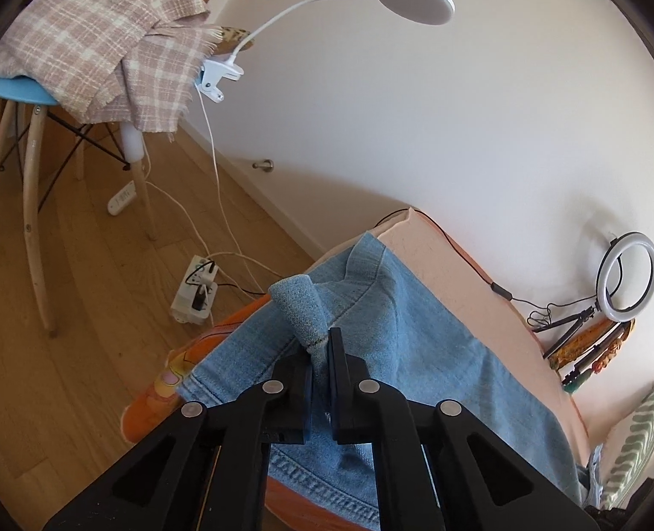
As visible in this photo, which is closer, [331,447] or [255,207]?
[331,447]

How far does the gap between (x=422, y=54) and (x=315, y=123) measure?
1.189 feet

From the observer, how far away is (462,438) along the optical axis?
0.051 meters

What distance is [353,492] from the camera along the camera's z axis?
0.315 feet

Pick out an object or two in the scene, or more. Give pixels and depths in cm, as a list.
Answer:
- power strip (195, 296): 42.7 cm
- pants (411, 326): 21.9 cm

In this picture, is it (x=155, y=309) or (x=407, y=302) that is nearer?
(x=407, y=302)

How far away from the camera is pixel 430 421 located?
0.063m

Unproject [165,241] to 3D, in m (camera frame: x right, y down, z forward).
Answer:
(-0.378, -0.058, 0.538)

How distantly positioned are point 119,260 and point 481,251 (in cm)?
83.2

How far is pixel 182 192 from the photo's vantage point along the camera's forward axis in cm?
68.0

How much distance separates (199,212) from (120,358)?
458 mm

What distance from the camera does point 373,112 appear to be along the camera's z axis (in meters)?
0.594

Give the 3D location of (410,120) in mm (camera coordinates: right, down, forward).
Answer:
(207, -356, 558)

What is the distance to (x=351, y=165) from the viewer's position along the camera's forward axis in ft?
2.212

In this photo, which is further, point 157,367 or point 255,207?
point 255,207

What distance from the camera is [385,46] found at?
0.503 metres

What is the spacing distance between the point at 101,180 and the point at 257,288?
1.817ft

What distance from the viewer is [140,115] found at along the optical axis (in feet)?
0.583
